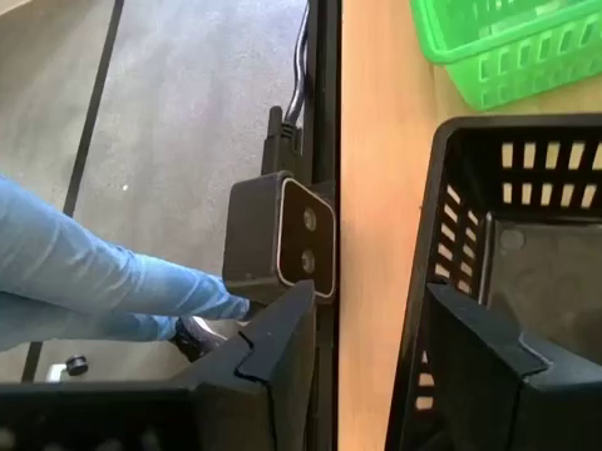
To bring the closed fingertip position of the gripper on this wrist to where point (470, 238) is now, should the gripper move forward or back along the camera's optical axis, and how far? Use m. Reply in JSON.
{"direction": "forward", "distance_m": 0.046}

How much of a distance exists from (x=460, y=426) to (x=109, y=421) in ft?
0.23

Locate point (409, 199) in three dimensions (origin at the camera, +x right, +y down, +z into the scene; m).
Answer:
(0.052, -0.012, 0.189)

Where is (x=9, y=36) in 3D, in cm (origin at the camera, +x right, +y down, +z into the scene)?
(-177.2, -115.2, 261.5)

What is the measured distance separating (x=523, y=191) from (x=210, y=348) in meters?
1.08

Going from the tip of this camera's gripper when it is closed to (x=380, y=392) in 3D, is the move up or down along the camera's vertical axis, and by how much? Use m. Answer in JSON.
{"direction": "down", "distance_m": 0.051}

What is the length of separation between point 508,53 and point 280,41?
1515 mm

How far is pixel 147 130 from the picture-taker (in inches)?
66.98

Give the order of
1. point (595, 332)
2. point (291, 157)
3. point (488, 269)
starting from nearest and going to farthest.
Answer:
point (595, 332), point (488, 269), point (291, 157)

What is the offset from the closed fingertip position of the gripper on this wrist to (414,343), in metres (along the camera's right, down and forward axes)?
(0.014, 0.016, 0.008)

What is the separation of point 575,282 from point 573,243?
0.01 m

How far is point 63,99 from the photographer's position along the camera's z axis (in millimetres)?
2091

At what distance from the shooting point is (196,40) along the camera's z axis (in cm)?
175.3

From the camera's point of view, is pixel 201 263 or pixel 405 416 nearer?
pixel 405 416

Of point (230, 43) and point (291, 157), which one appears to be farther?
point (230, 43)

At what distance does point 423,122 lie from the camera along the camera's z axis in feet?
0.65

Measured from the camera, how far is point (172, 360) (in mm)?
1228

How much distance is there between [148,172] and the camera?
1.61 m

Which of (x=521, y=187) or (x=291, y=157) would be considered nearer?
(x=521, y=187)

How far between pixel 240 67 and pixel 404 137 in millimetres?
1506

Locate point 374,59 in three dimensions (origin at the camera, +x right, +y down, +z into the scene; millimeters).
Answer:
(41, -93, 225)

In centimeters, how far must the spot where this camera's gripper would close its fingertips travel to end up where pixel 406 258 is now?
7.9

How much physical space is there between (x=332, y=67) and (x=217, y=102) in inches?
55.79

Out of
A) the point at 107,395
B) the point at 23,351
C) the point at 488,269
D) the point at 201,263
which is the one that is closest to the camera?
the point at 107,395

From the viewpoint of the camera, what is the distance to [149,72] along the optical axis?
1829 mm

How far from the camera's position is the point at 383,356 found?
17.2 centimetres

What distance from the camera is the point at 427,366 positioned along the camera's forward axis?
119 millimetres
